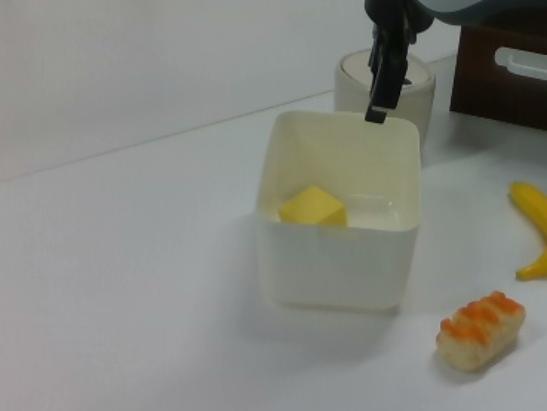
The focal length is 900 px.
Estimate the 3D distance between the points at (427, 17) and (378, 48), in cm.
6.6
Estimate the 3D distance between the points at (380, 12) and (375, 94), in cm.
8.3
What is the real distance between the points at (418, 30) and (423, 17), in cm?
1.8
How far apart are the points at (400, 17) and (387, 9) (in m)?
0.01
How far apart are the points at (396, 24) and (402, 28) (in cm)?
0.8
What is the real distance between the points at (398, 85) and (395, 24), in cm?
6.1
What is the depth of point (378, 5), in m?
0.90
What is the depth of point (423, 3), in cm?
74.0
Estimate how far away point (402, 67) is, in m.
0.90
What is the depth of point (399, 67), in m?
0.90
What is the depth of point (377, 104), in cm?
92.8
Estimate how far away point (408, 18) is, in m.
0.89
